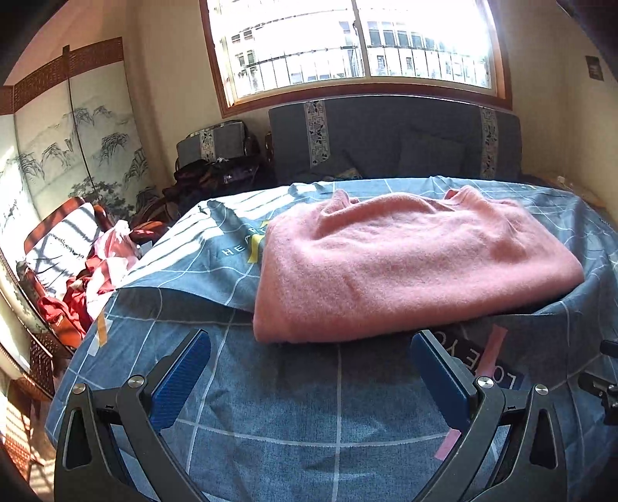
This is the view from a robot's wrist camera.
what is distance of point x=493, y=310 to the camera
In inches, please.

Somewhere near 7.1 in.

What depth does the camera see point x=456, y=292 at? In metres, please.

Looks like 0.199 m.

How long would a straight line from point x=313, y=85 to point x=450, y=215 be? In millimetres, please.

~1396 mm

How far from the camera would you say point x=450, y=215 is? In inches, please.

Approximately 12.8 in.

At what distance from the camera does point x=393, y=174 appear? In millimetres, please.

The camera is 1198 mm from point x=393, y=174.

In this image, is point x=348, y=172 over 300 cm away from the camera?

No

